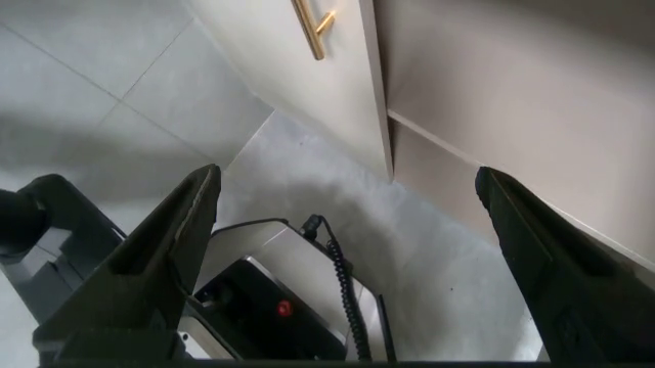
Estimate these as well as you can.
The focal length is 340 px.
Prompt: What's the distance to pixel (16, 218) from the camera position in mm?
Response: about 435 mm

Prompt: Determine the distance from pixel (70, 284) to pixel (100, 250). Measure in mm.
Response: about 51 mm

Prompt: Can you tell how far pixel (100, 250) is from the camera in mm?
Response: about 436 mm

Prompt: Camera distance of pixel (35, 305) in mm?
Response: about 426 mm

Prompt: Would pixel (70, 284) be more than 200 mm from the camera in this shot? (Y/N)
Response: Y

